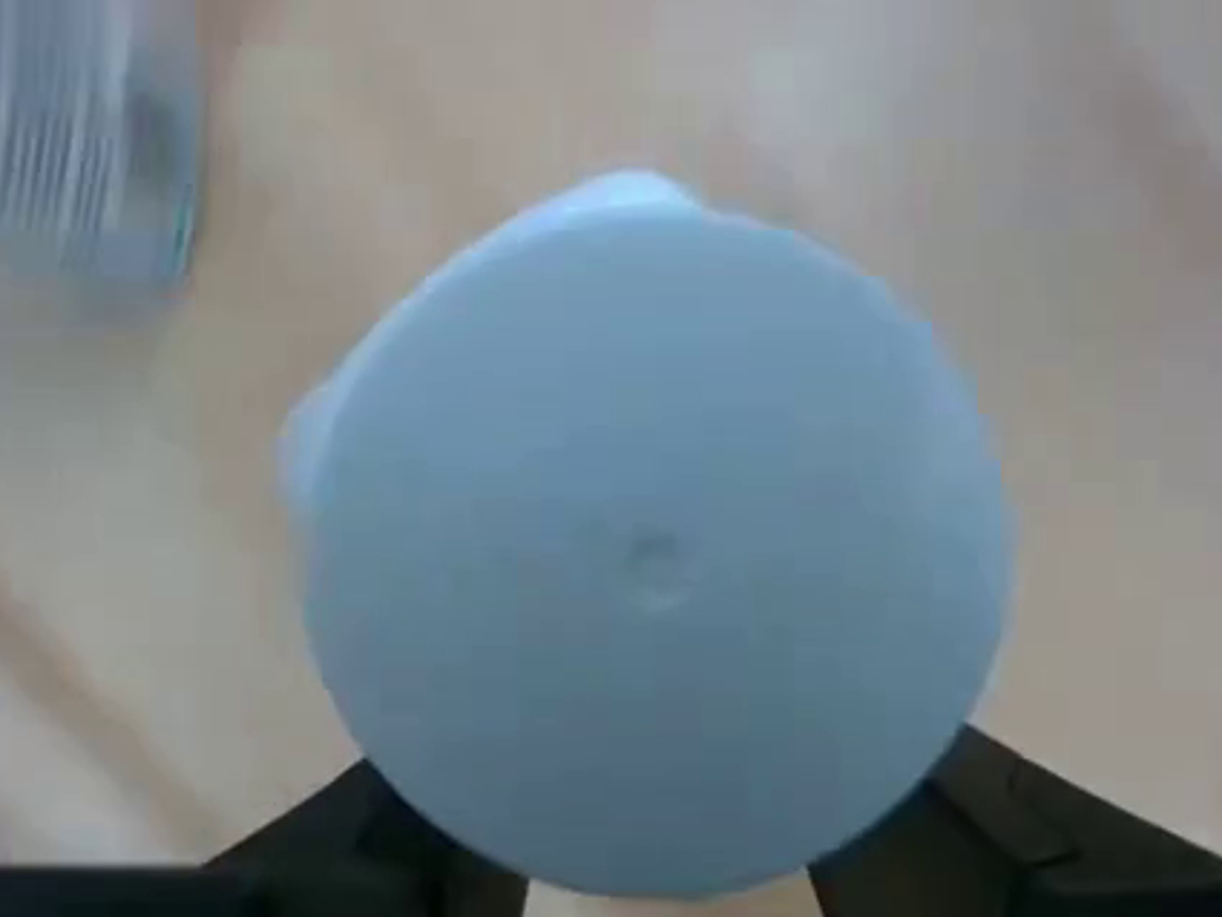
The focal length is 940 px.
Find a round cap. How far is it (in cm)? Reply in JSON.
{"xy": [478, 777], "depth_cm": 6.1}
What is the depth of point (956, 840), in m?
0.07
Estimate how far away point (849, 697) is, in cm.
6.1
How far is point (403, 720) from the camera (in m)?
0.06
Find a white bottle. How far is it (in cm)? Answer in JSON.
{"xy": [648, 547], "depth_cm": 6.0}
